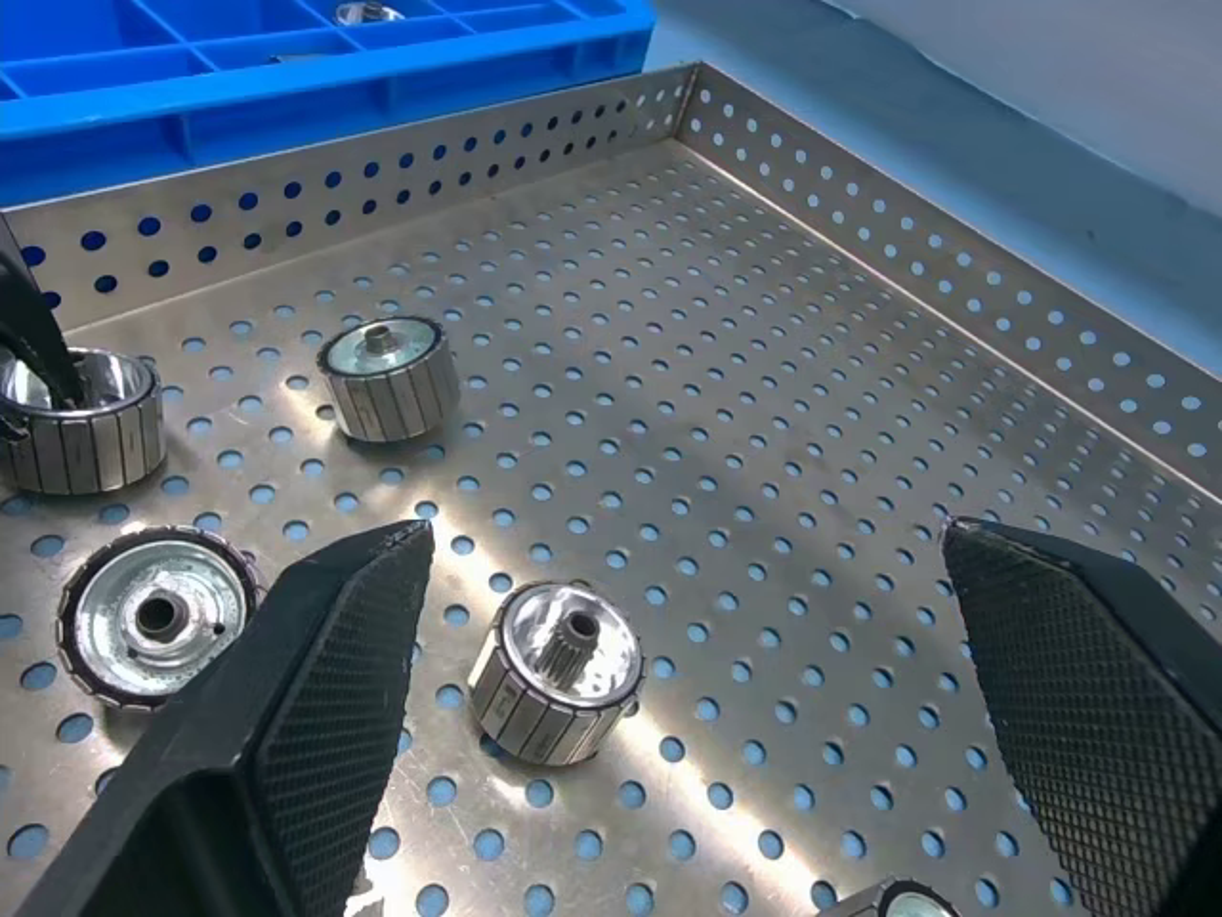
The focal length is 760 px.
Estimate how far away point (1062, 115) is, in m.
0.534
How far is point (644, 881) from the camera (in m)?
0.177
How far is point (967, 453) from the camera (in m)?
0.317
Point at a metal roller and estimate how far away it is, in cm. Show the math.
Position in the image: (392, 377)
Edge pixels: (335, 398), (451, 359)
Size in the image = sqrt((451 - 335)^2 + (398 - 359)^2) = 122 px
Actual size ≈ 3.7 cm
Depth = focal length * actual size / size in the image = 760 * 3.7 / 122 = 23.0 cm
